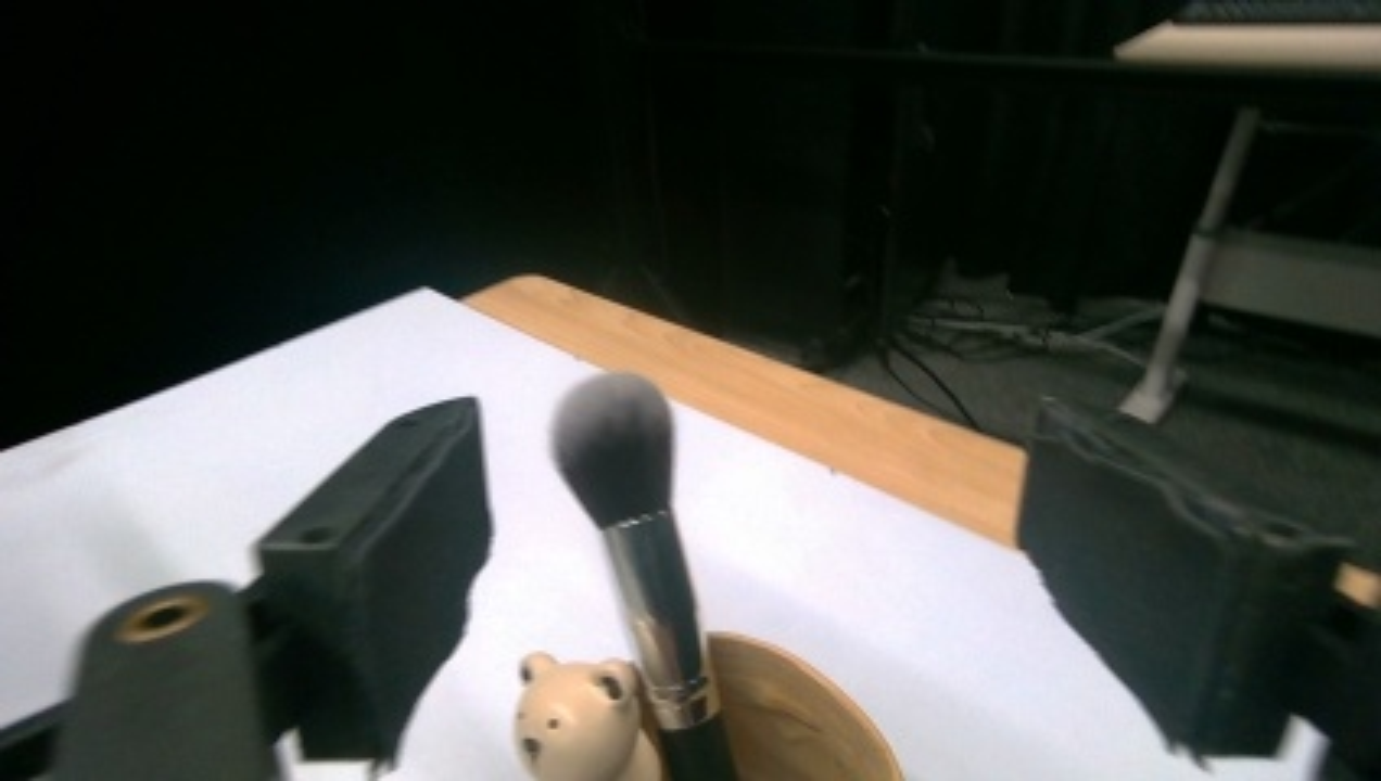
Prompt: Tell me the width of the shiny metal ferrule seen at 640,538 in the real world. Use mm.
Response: 16 millimeters

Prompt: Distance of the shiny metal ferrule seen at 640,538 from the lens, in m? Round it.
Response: 0.17 meters

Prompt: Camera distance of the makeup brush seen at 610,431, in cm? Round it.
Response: 17 centimeters

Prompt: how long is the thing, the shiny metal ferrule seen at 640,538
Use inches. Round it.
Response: 2 inches

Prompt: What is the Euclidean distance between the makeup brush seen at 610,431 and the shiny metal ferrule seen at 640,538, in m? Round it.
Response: 0.03 meters

